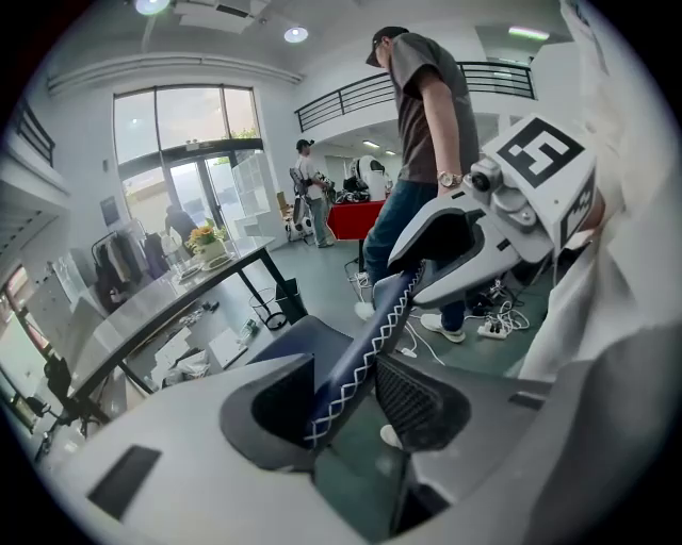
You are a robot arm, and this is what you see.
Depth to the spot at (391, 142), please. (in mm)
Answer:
It's 4934 mm away.
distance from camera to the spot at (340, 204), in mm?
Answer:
The camera is 1372 mm from the spot at (340, 204).
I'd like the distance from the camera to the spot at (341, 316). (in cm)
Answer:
Roughly 128.0 cm from the viewpoint.
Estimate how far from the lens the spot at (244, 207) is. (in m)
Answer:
3.288 m.
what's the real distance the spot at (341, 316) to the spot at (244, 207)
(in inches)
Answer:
About 142.9 in.
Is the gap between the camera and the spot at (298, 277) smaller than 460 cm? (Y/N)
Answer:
Y
